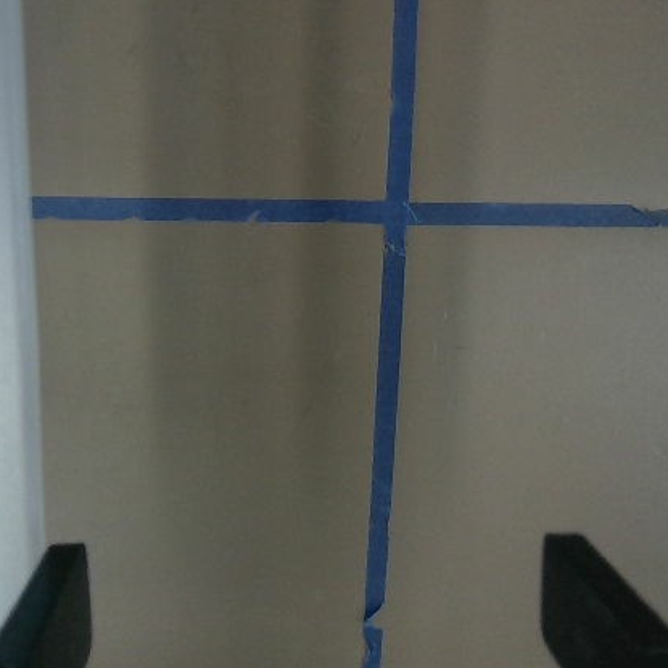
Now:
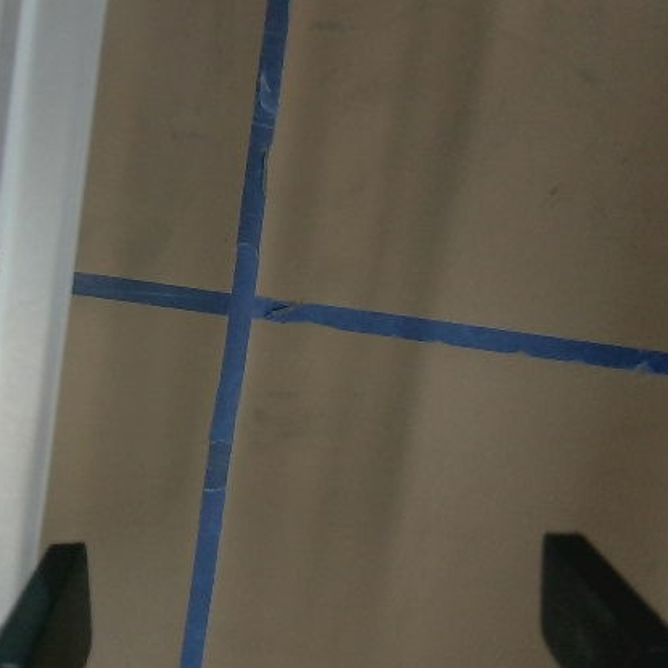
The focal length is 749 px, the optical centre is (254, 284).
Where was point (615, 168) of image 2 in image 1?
[187, 18]
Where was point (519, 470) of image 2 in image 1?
[156, 335]
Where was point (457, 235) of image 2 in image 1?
[45, 108]
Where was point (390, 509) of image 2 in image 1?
[40, 388]
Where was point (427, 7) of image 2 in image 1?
out of view
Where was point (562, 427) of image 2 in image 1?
[189, 286]
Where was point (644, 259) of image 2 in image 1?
[235, 108]
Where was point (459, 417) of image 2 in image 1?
[87, 290]
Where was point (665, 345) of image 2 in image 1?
[273, 192]
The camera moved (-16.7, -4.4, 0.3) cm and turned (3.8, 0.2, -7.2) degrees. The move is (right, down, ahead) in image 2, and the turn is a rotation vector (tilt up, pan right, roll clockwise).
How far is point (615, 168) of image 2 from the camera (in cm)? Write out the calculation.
In image 1: (187, 18)
Lens distortion: small
With the camera's turn undone = (187, 18) rotated by (-3.8, -0.2, 7.2) degrees = (216, 66)
Shift in x = 216 - 615 = -399 px
Pixels from centre = 216 - 254 = -38 px
Depth = (focal length * move right - pixels from centre * move ahead) / shift = (749 * (-16.7) - (-38) * 0.3) / (-399) = (-12508.3 - (-11.4)) / (-399) = -12496.9 / (-399) = 31.3 cm
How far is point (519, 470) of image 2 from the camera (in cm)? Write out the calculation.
In image 1: (156, 335)
Lens distortion: small
With the camera's turn undone = (156, 335) rotated by (-3.8, -0.2, 7.2) degrees = (144, 372)
Shift in x = 144 - 519 = -375 px
Pixels from centre = 144 - 254 = -110 px
Depth = (focal length * move right - pixels from centre * move ahead) / shift = (749 * (-16.7) - (-110) * 0.3) / (-375) = (-12508.3 - (-33)) / (-375) = -12475.3 / (-375) = 33.3 cm
